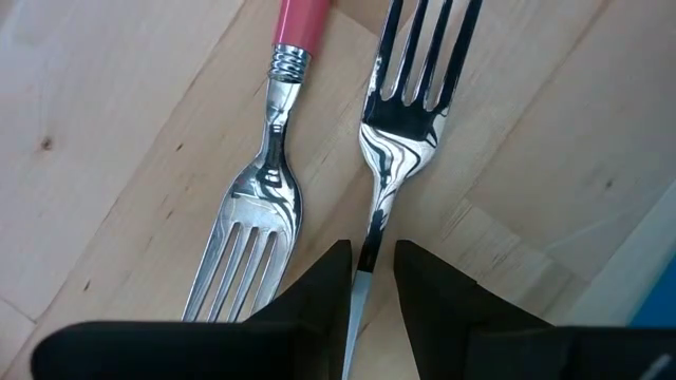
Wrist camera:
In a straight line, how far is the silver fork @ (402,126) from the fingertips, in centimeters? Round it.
4
